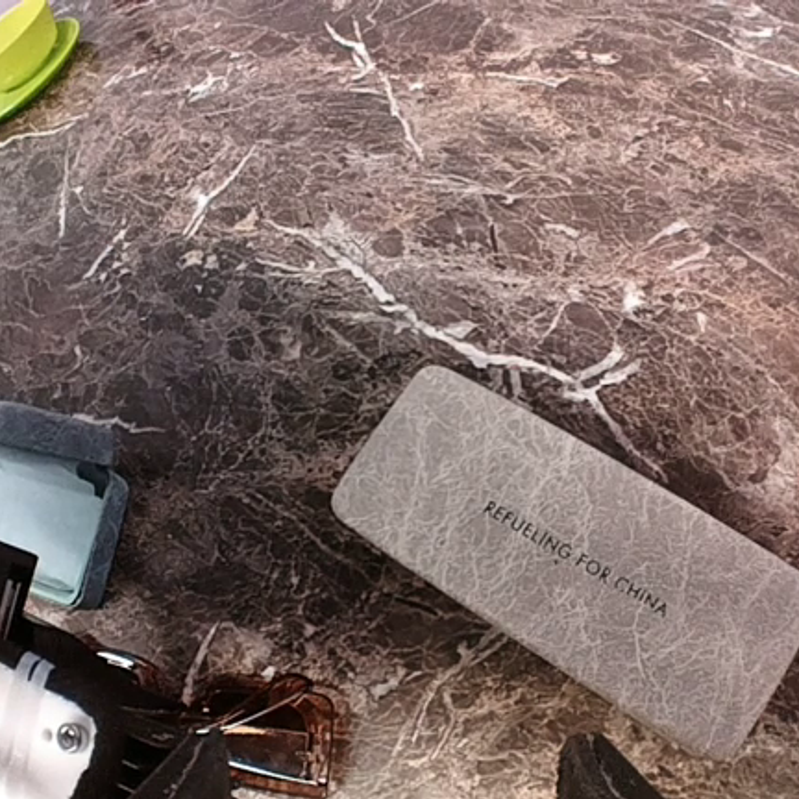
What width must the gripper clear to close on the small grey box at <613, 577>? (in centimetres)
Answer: 6.3
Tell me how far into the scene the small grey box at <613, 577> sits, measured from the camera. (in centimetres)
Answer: 18.4
